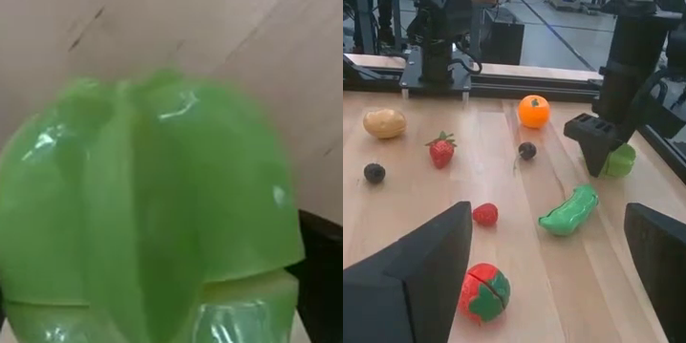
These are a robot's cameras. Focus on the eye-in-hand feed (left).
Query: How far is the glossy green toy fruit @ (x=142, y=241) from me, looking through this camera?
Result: Approximately 7.2 cm
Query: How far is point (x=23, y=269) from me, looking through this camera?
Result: Approximately 7.7 cm
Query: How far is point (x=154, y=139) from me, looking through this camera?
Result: Approximately 7.5 cm
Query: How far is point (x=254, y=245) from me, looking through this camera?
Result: Approximately 8.2 cm
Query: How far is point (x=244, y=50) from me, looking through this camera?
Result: Approximately 9.2 cm
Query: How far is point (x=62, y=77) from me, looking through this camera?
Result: Approximately 9.0 cm
